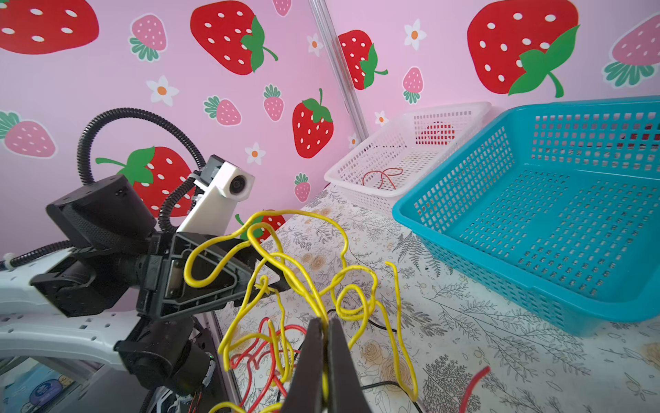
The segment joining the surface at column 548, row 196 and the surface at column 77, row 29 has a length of 939 millimetres.
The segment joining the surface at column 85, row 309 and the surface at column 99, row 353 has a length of 117 millimetres.
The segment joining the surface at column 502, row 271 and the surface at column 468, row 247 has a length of 41 millimetres.
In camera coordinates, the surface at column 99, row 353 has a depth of 311 millimetres.
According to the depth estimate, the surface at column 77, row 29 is 469 millimetres from the camera.
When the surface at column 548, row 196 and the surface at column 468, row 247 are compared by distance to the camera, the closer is the surface at column 468, row 247.
